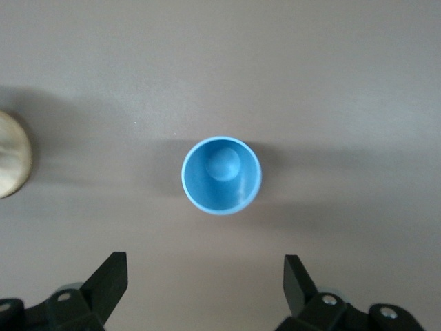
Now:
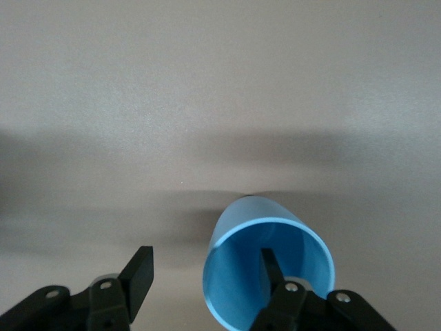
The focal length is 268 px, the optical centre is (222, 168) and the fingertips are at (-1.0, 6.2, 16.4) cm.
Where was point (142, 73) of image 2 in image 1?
[149, 56]
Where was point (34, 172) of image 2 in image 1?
[70, 125]
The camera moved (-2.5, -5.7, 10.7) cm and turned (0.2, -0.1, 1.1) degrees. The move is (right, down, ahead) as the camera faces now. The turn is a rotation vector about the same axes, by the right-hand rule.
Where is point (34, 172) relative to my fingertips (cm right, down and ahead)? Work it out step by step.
Match in image 1: (70, 125)
Lens distortion: small
Corrected for the turn = (70, 125) rotated by (-0.2, 0.1, -1.1) degrees = (70, 129)
Disparity in y = 129 - 172 = -43 px
Pixels from centre = 129 - 168 = -39 px
Depth = (focal length * move down - pixels from centre * move ahead) / disparity = (268 * (-5.7) - (-39) * 10.7) / (-43) = (-1527.6 - (-417.3)) / (-43) = -1110.3 / (-43) = 25.8 cm
Right of the camera ~ -18.4 cm
Down from the camera ~ 0.4 cm
From the fingertips = (right, down, depth) - fingertips = (-18.4, 0.4, 25.8) - (-1.0, 6.2, 16.4) = (-17.4, -5.8, 9.4) cm
Would the fingertips close on that exact spot? no
